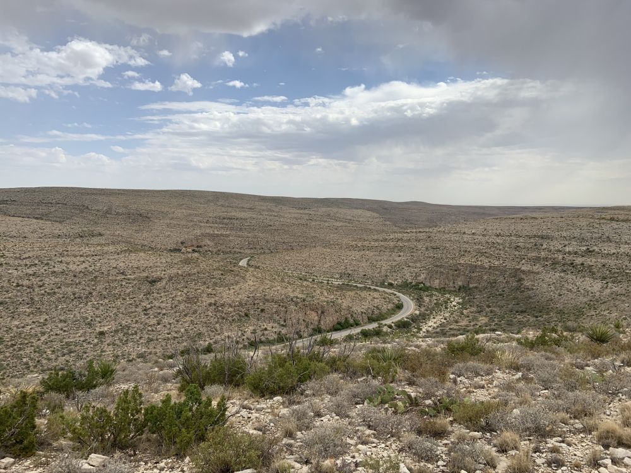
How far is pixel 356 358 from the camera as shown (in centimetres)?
1184

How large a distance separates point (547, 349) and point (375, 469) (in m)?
9.31

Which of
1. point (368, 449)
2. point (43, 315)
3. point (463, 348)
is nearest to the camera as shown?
point (368, 449)

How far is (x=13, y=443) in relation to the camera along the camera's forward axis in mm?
5738

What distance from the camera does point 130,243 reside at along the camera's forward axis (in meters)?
54.5

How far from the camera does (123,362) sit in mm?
18484

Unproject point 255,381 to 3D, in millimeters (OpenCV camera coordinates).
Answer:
(-1397, 3371, 8711)

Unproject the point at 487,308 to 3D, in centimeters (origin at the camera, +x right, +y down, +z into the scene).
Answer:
(1518, 632, 3319)

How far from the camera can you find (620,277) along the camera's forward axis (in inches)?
1206

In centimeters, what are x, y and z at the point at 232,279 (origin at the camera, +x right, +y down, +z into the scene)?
(-733, 382, 3322)

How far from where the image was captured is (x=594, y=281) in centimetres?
3142

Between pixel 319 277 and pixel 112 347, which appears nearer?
pixel 112 347

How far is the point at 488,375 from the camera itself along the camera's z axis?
929 centimetres

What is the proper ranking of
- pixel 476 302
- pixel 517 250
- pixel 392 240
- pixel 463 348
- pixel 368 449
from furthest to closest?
pixel 392 240 > pixel 517 250 > pixel 476 302 > pixel 463 348 > pixel 368 449

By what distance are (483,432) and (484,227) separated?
5766 centimetres

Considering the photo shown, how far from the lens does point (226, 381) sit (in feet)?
30.3

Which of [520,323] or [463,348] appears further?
[520,323]

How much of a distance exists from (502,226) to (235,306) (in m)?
47.3

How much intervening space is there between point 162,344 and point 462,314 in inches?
919

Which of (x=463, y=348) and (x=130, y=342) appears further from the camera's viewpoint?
(x=130, y=342)

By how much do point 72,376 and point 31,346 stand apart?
41.6 feet

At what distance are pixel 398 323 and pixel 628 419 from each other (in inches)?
895

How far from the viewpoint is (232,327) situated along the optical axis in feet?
83.3
